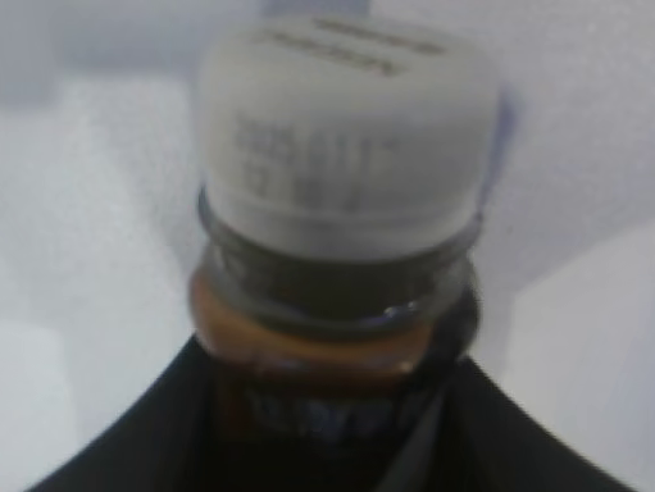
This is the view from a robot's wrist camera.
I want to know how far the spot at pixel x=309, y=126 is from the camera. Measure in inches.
3.7 inches
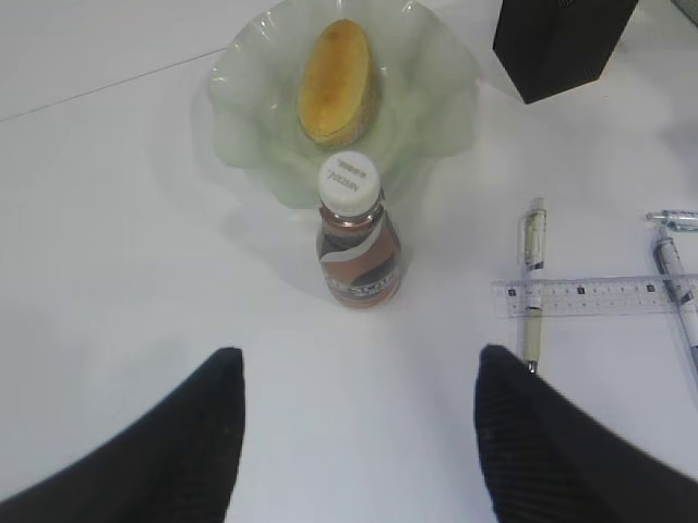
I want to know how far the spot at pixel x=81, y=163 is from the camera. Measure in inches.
19.3 inches
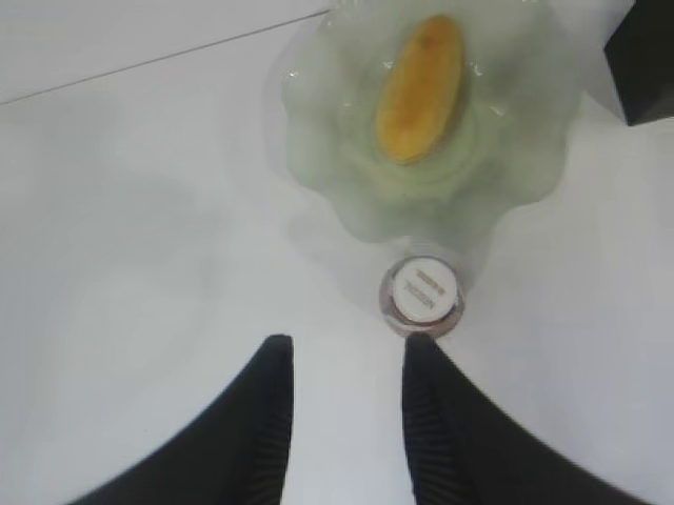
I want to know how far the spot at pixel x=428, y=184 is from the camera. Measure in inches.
16.8 inches
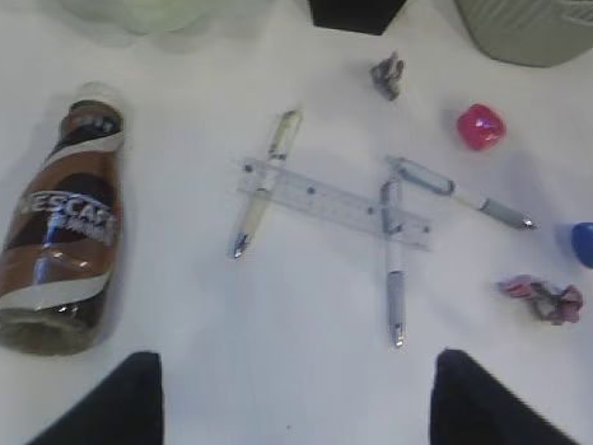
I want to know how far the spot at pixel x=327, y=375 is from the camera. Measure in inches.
16.0 inches
